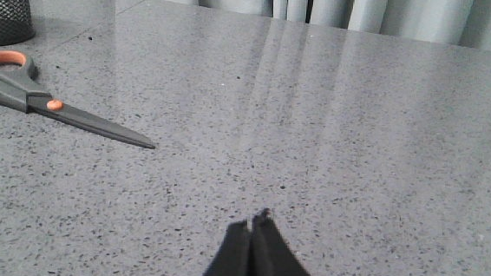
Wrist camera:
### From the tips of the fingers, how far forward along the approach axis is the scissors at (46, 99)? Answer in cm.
20.2 centimeters.

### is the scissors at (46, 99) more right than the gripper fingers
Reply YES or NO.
NO.

